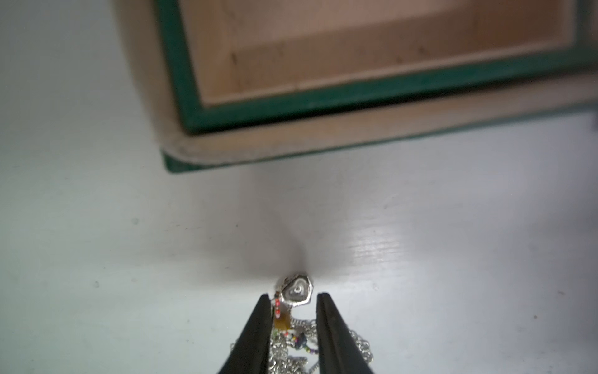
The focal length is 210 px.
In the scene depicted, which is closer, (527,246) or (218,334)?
(527,246)

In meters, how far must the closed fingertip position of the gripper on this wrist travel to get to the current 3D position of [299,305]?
0.021

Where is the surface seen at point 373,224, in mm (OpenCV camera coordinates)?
(38, 18, 102)

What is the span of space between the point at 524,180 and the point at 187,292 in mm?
173

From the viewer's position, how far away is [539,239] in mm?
99

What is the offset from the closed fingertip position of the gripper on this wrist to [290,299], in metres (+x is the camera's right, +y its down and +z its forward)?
(-0.003, 0.007, 0.016)

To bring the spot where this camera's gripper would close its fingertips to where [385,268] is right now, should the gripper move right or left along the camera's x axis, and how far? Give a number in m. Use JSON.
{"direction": "right", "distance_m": 0.046}

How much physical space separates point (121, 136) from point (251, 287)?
0.307 feet

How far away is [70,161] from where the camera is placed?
0.100 meters

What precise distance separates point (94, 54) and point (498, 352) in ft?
0.797

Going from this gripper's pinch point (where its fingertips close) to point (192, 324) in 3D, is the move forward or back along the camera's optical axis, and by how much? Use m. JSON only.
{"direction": "forward", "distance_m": 0.025}

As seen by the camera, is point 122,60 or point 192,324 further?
point 192,324

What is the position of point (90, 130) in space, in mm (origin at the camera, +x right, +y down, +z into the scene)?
(-95, -24, 97)

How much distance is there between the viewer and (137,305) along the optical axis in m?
0.119

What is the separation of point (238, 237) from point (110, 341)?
4.14 inches

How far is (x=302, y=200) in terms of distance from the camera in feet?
0.333

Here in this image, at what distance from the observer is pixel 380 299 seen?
112 mm

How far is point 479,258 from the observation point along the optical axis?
103 mm

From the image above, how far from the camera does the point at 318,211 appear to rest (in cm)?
10.2

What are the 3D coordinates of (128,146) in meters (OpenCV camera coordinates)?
(-0.078, -0.017, 0.098)

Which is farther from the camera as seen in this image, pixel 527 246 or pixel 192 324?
pixel 192 324

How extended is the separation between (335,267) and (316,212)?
0.030m

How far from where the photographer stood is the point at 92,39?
0.289ft

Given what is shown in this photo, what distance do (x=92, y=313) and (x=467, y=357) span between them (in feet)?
0.705

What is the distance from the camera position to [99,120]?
9.6 centimetres
